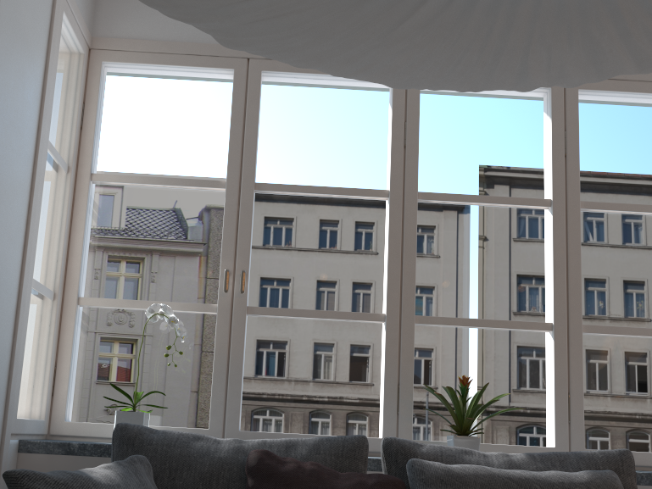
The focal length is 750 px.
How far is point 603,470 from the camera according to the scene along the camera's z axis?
2.30 m

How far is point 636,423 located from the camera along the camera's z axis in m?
47.8

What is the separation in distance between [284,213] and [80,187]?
2283 inches

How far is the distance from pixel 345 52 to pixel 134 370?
199 ft

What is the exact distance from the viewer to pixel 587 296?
168 ft

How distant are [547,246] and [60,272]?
33380 mm

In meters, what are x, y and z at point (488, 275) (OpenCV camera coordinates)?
(11.54, 2.21, 53.89)

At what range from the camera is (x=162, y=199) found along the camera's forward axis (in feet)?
201

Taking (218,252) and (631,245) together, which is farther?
(218,252)

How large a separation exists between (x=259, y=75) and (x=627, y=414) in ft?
165

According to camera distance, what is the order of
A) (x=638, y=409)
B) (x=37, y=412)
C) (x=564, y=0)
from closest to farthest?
(x=564, y=0) → (x=37, y=412) → (x=638, y=409)

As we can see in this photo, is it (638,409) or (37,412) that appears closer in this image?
(37,412)

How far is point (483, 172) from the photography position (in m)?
55.2

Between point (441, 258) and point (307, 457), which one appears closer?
point (307, 457)

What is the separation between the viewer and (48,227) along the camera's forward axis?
31.0m

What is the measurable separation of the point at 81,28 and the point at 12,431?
166 centimetres

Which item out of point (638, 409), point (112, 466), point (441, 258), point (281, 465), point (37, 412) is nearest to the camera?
point (112, 466)

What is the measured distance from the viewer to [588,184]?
172 ft

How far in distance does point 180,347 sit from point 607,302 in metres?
31.8

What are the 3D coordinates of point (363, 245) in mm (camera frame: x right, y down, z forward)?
(2907, 99, 59304)

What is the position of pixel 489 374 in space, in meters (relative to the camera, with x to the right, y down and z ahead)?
(11.39, 9.06, 52.33)

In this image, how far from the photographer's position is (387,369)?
9.86 feet

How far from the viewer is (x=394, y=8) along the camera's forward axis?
106cm
